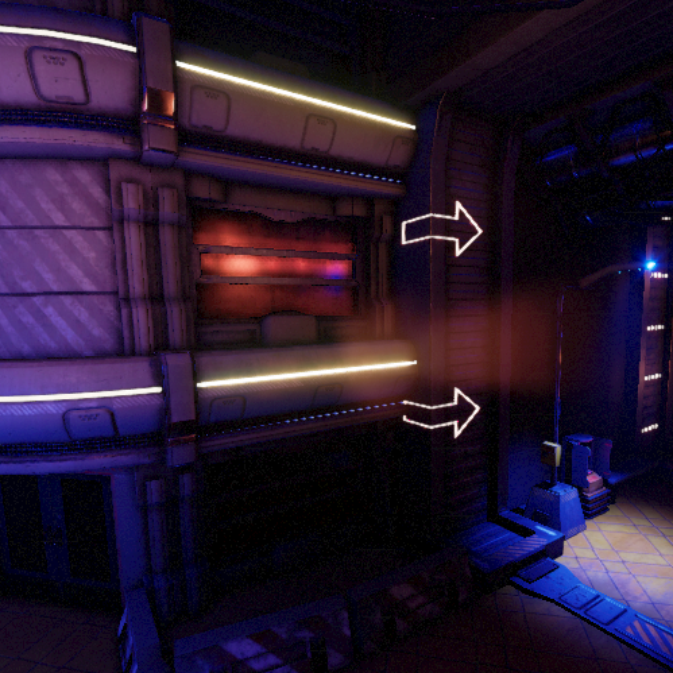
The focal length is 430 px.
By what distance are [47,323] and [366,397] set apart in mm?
5613

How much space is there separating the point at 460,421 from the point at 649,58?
7208 mm

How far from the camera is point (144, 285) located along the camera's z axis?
7072mm

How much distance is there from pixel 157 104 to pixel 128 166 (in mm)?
1066

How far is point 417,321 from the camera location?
29.6 ft

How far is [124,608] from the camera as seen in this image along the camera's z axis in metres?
7.39

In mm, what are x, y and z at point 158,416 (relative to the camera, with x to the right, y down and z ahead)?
(-2676, 1214, 6460)

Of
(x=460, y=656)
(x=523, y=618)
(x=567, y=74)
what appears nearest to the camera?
(x=460, y=656)

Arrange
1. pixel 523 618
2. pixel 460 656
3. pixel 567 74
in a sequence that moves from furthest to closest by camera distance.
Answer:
1. pixel 567 74
2. pixel 523 618
3. pixel 460 656

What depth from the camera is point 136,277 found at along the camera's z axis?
699cm

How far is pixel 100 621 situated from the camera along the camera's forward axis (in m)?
7.34

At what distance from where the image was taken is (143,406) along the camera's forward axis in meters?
6.31

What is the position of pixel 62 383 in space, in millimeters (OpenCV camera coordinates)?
(-3824, 677, 6054)

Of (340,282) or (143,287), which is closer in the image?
(143,287)

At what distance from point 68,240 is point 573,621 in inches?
407

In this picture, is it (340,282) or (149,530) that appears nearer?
(149,530)

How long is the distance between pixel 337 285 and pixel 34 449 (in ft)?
20.0

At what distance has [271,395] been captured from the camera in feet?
24.2

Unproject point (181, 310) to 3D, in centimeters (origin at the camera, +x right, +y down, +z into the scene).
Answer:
(-255, -40, 720)

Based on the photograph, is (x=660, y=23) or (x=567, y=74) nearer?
(x=660, y=23)

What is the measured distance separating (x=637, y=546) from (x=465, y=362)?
5571 mm

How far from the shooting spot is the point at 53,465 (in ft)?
20.8

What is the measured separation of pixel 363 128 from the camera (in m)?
8.20
